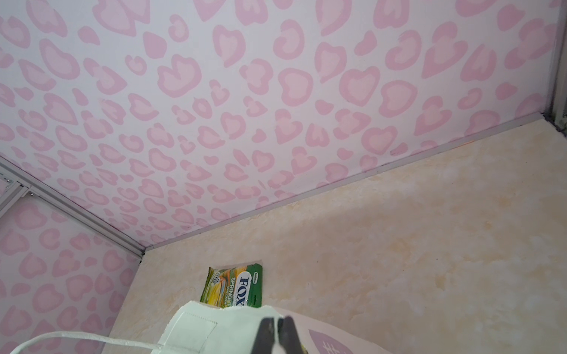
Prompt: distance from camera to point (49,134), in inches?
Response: About 23.9 inches.

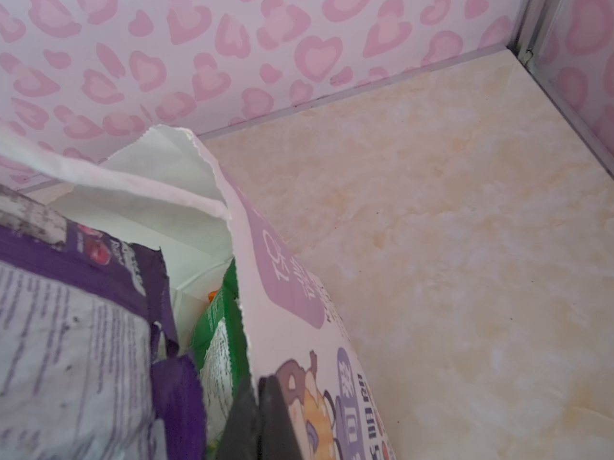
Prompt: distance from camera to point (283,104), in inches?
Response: About 21.9 inches.

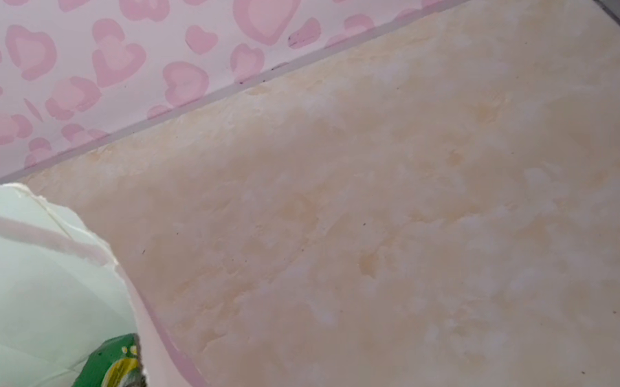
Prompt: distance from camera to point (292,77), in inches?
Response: About 21.1 inches.

